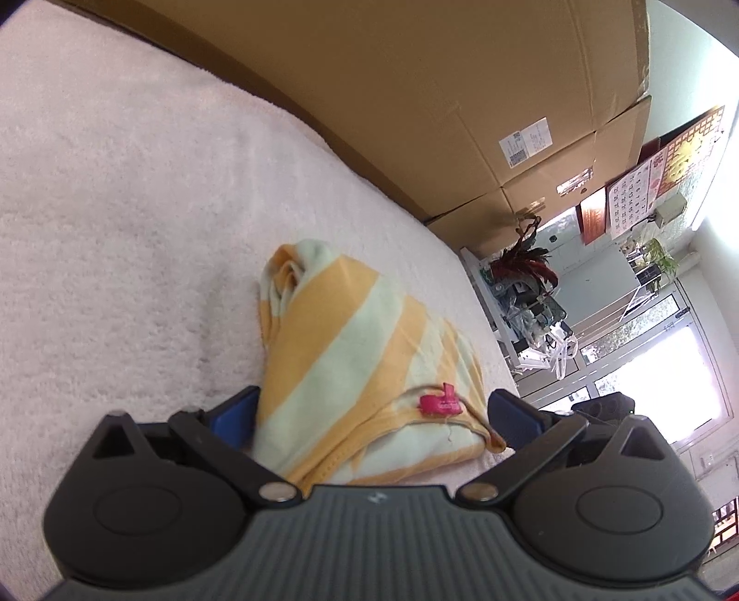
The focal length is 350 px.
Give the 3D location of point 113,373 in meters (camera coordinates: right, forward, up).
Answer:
(-0.099, 0.099, -0.024)

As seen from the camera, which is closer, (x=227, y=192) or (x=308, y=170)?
(x=227, y=192)

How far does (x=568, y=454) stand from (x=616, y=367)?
247.2 centimetres

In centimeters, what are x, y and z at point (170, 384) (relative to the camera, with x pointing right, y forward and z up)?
(-8.4, 11.8, -3.0)

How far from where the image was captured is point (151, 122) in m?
0.163

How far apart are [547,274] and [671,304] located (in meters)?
1.968

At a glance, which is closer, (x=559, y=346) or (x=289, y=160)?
(x=289, y=160)

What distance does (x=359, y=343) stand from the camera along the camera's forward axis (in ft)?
0.483

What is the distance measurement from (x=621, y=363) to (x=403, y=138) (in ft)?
7.549

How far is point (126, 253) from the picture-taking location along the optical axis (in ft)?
0.405

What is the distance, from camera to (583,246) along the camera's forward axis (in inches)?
41.16

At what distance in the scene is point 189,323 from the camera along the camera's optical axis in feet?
0.457

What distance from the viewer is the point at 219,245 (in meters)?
0.177

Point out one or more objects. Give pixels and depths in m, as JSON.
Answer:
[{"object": "yellow-and-pale-green striped garment", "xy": [350, 351], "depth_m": 0.143}, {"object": "wall calendar", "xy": [633, 194], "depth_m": 0.785}, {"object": "white fleece blanket", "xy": [115, 208], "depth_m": 0.125}]

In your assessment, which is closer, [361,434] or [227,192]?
[361,434]

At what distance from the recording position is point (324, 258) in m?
0.158

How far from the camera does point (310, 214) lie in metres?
0.276

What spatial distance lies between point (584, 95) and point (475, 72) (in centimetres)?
21.0
